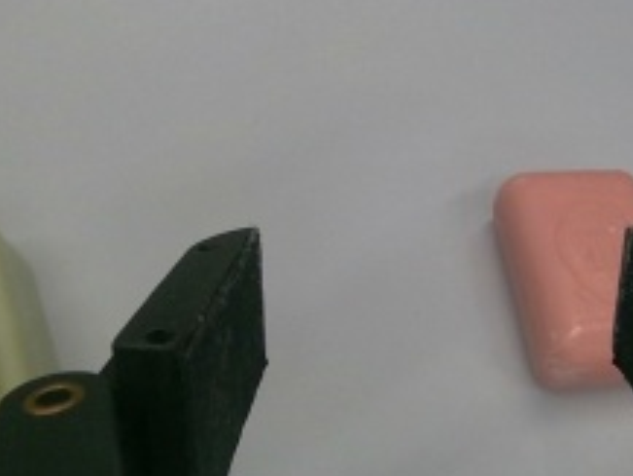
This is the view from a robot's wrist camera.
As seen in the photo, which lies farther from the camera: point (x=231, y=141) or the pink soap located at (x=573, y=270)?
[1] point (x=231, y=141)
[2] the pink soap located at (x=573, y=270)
1
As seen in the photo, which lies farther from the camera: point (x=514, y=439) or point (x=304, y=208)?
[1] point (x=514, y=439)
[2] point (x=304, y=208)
2
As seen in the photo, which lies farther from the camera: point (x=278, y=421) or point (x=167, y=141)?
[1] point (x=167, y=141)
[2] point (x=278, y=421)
1
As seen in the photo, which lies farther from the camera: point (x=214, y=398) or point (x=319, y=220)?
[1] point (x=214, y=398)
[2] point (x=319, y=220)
2
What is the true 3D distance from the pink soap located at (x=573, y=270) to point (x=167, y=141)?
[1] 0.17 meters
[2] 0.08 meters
1
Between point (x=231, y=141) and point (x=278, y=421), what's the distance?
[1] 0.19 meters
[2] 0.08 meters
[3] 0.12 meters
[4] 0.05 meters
3
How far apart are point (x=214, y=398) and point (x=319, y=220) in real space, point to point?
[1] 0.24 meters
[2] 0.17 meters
2
